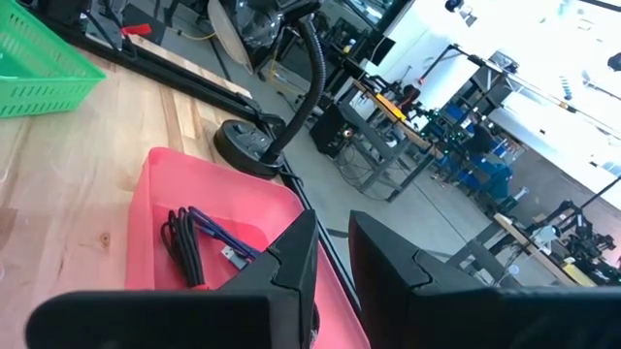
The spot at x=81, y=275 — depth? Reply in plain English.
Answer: The spot at x=81, y=275 lies at roughly 24 centimetres from the camera.
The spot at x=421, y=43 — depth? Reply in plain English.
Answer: The spot at x=421, y=43 lies at roughly 464 centimetres from the camera.
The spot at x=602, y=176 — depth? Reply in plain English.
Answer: The spot at x=602, y=176 lies at roughly 389 centimetres from the camera.
